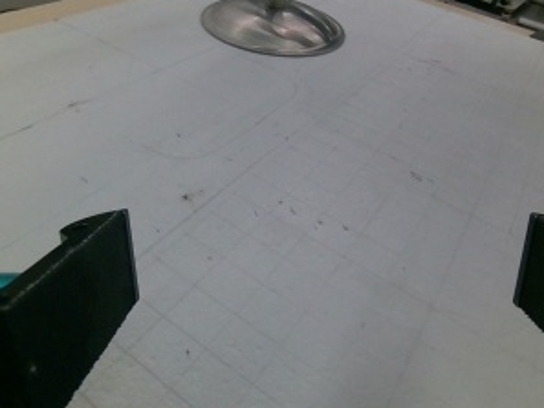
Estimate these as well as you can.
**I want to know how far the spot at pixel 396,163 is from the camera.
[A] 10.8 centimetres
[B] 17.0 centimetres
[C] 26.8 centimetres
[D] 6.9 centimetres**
[C]

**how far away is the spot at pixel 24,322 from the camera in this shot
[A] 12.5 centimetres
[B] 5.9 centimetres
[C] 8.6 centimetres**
[B]

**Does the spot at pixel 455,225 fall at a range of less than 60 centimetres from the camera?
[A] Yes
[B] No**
[A]

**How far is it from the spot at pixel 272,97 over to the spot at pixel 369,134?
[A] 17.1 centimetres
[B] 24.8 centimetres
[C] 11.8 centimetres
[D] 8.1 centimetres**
[D]

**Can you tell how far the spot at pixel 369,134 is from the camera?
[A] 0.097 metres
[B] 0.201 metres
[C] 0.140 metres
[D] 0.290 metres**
[D]

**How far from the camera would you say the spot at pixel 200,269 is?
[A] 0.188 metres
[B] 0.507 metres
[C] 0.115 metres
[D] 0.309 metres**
[A]

